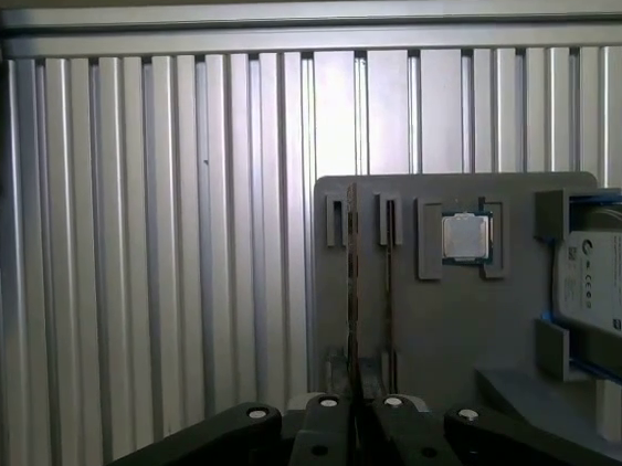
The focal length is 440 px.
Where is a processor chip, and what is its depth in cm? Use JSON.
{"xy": [465, 230], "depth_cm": 30.5}
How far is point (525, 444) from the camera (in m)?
0.096
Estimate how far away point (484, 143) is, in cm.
31.8
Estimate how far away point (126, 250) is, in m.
0.323
